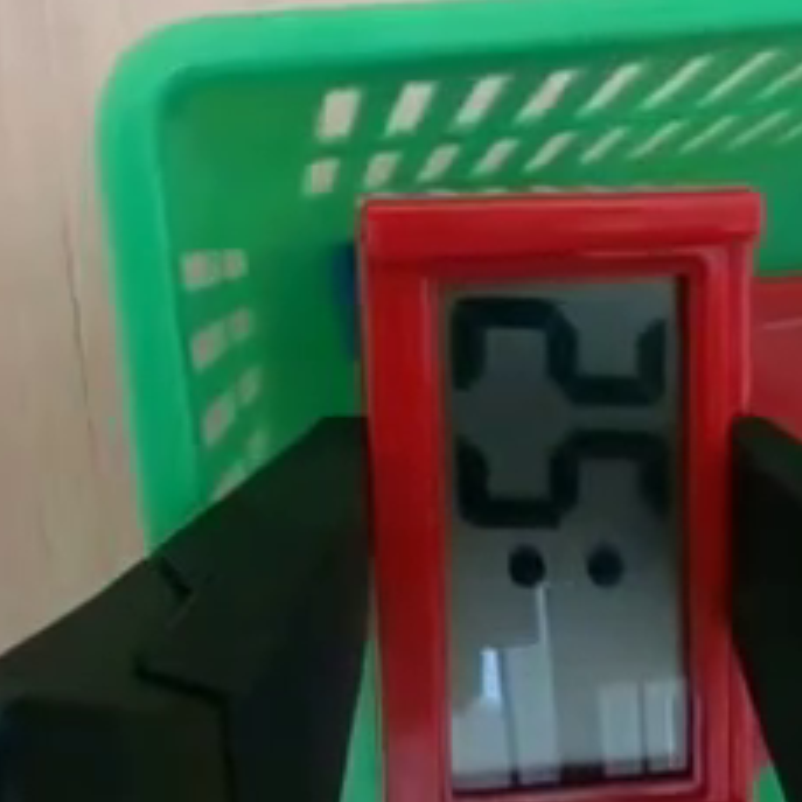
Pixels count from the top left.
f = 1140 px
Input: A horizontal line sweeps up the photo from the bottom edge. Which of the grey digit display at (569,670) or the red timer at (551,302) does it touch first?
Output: the grey digit display
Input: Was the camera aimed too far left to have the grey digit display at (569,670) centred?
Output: yes
